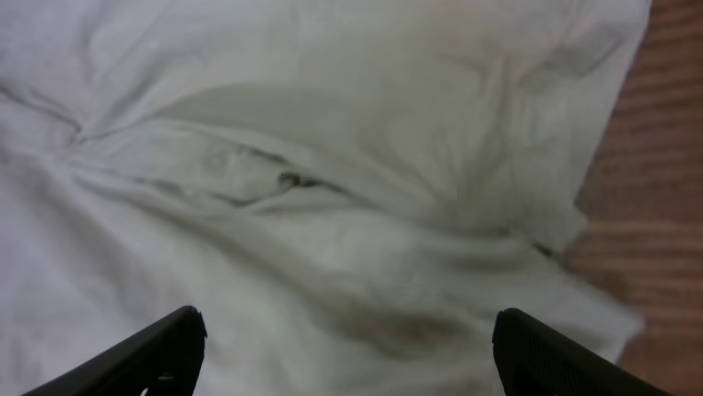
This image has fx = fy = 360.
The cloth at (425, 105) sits 142 mm from the gripper's fingertips.
